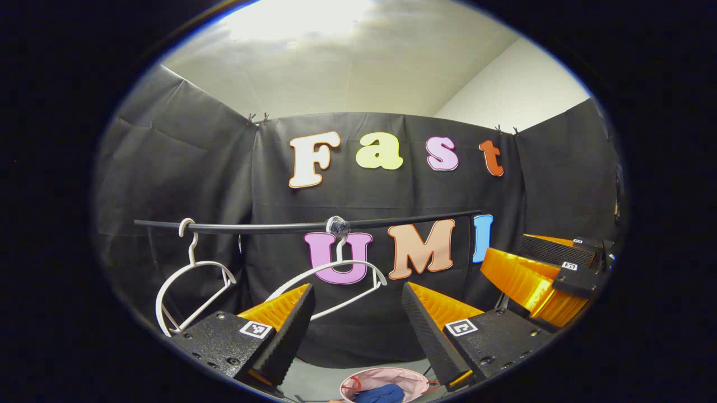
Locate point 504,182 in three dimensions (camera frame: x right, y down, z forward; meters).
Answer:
(0.868, -0.148, 0.792)

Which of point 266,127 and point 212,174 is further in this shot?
point 266,127

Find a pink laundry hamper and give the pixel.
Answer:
(406, 378)

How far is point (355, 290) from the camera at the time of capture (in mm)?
704

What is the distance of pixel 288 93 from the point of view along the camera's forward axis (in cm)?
171.5

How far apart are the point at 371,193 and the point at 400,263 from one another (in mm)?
363

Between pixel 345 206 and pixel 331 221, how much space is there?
472 millimetres

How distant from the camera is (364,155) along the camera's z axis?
31.30 inches

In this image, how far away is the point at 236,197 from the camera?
680mm

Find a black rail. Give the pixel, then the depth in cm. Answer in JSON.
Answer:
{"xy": [269, 228], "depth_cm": 24.8}

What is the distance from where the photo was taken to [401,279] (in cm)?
71.0

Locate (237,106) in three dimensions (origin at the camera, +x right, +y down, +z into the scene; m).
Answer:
(-1.666, -1.541, 1.689)

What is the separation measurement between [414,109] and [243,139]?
2.22 meters

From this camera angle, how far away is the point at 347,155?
80.4cm

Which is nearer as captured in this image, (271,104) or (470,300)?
(470,300)

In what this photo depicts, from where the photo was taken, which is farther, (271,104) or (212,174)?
(271,104)

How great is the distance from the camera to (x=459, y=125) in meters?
0.84

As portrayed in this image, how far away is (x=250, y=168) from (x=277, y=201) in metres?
0.27

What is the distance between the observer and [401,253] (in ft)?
2.31
